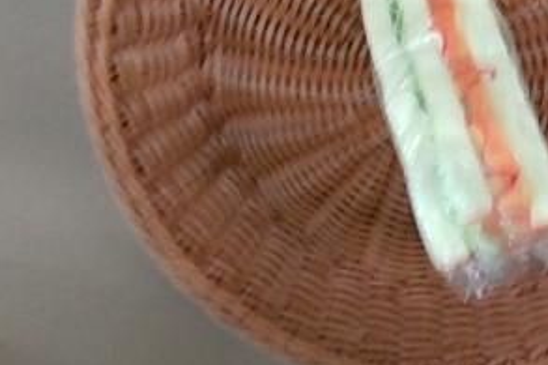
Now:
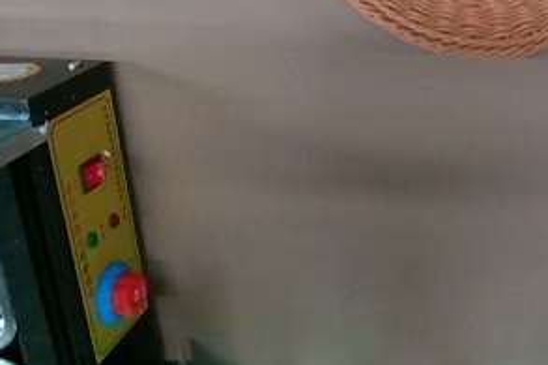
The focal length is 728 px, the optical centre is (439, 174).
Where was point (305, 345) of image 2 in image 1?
out of view
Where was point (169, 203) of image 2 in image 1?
out of view
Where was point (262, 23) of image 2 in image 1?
[67, 264]
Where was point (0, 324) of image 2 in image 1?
out of view
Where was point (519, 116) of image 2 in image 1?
out of view
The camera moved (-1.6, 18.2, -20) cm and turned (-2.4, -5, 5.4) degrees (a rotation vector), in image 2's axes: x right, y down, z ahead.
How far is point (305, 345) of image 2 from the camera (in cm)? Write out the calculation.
Same point in image 1: out of view, so can't triangulate
Depth ~ 76.2 cm
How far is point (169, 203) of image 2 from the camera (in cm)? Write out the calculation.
Same point in image 1: out of view, so can't triangulate
Depth ~ 71.4 cm
